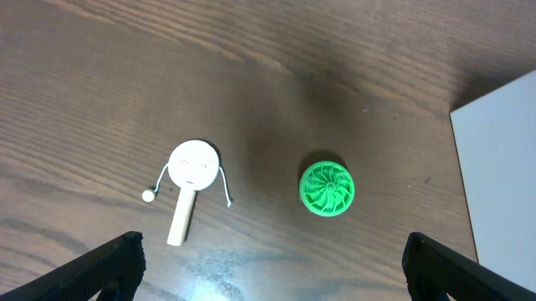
[request] In standard pixel coordinates, does the white rattle have a smaller x-coordinate than the green ribbed disc?
[reply] yes
[request] If a tag for the gripper must sit beside it facing the green ribbed disc, should it go on the gripper's left or right side?
[reply] right
